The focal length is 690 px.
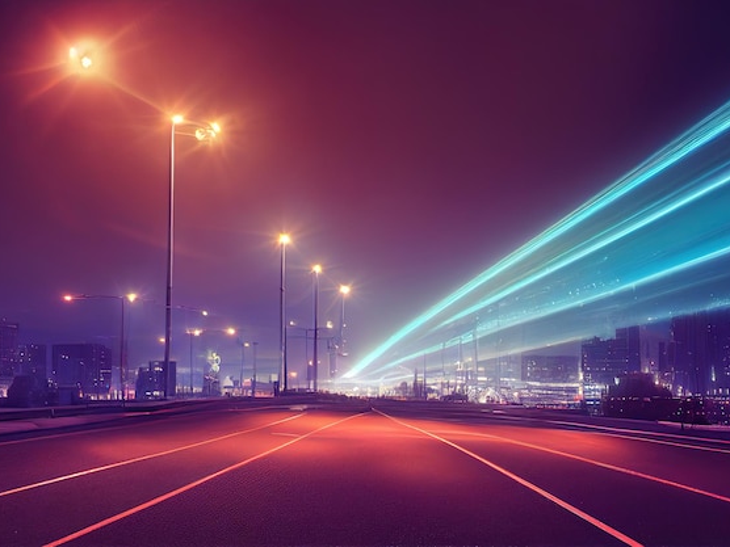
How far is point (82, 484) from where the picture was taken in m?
9.45

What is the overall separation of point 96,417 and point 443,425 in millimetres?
12058

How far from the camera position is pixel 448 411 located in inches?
1551

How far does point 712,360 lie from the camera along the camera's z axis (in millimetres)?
61231

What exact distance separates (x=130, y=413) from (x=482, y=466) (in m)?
18.6

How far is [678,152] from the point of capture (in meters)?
31.7

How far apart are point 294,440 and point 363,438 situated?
1830 mm

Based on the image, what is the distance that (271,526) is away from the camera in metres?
7.18

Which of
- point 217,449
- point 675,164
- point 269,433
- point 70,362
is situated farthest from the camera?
point 70,362

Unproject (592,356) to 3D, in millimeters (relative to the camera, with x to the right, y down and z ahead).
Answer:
(25142, 9136, 76146)

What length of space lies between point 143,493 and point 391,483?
3.54 m

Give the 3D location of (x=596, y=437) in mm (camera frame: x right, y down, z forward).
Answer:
(6526, 4625, 19431)

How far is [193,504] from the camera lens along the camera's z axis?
819 cm

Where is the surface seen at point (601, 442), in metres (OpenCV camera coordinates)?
(6.04, 4.32, 17.58)

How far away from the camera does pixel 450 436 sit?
19352 millimetres

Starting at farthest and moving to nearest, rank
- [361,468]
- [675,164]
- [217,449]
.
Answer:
1. [675,164]
2. [217,449]
3. [361,468]

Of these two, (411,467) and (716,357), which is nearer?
(411,467)

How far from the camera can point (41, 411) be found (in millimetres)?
23223

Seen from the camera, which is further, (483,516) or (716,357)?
(716,357)

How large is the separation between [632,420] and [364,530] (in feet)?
76.8

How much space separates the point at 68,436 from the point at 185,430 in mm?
3741

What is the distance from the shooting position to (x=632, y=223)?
41.6 metres
